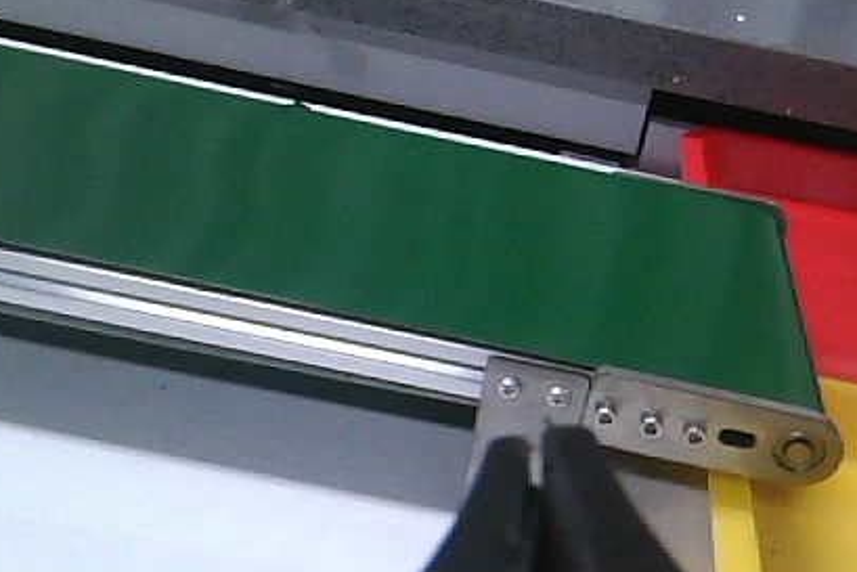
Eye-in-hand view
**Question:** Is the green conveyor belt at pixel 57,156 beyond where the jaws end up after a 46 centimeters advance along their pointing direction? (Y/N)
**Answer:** N

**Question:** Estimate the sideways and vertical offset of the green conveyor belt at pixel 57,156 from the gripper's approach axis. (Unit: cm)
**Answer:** left: 18.0 centimeters; down: 3.8 centimeters

